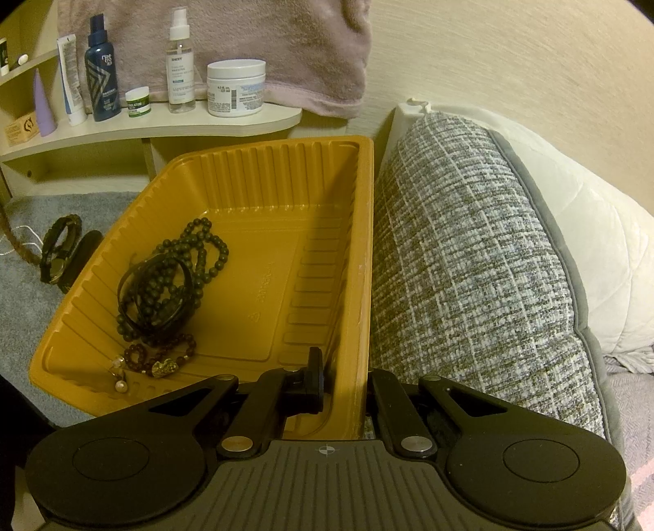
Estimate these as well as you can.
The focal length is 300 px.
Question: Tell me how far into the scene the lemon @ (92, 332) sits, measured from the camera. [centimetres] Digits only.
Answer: no lemon visible

Question: What is the distance between the camera and the ribbed mustard-yellow plastic tray @ (262, 229) in centimetres? Digits only.
Answer: 27.9

Question: Find a grey tweed cushion and give the pixel.
Answer: (470, 266)

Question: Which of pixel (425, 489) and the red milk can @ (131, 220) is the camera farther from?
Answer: no red milk can in view

